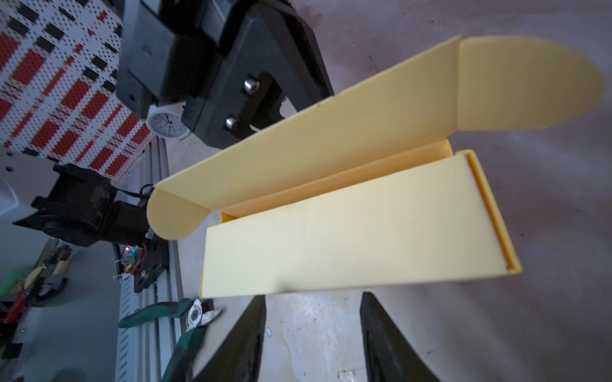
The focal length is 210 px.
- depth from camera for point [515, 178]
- 15.3 cm.
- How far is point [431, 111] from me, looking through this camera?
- 7.3 cm.
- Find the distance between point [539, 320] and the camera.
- 12.3 cm.
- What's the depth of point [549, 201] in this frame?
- 14.0 cm.
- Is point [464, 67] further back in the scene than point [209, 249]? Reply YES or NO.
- NO.
